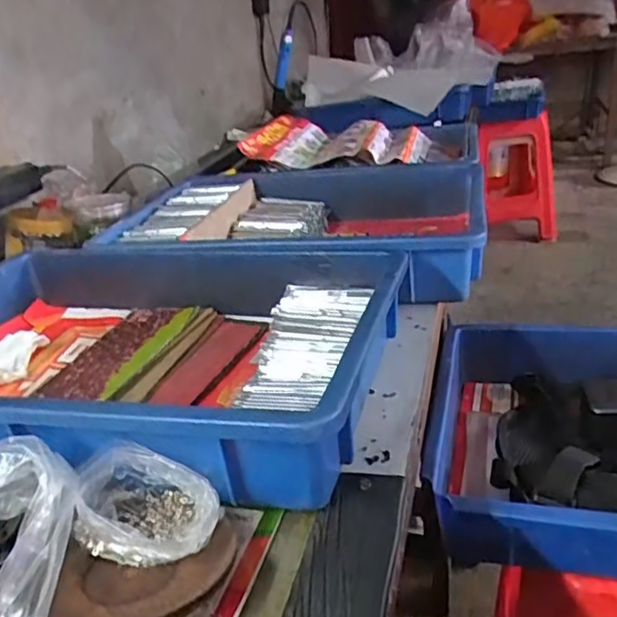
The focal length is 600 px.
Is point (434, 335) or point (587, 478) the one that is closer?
point (587, 478)

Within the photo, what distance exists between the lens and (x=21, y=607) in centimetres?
29.1

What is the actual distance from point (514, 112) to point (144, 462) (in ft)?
7.417

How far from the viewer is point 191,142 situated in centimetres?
119.8

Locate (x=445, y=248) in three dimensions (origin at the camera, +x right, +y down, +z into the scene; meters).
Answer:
(0.129, -0.056, 0.570)

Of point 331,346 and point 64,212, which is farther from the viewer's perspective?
point 64,212

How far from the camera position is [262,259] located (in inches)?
23.43

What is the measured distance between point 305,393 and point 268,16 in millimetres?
1632

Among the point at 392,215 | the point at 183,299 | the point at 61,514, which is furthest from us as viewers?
the point at 392,215

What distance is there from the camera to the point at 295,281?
595mm

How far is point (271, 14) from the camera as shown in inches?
70.73

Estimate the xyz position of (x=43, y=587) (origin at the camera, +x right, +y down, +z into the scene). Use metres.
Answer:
(-0.131, 0.137, 0.298)

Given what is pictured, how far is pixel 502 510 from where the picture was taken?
437 millimetres

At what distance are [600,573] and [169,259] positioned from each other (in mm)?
476

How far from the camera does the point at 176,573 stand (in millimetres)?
326

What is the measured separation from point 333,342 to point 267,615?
242mm

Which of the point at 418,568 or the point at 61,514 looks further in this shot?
the point at 418,568

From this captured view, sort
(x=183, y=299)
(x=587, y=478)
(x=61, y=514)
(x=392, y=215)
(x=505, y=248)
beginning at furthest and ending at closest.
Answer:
(x=505, y=248)
(x=392, y=215)
(x=183, y=299)
(x=587, y=478)
(x=61, y=514)

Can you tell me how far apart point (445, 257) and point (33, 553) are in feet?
1.379

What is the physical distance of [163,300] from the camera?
25.39 inches

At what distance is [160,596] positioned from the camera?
310 mm

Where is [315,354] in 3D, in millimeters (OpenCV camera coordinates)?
(6, 39, 509)

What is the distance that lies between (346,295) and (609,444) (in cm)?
28.7
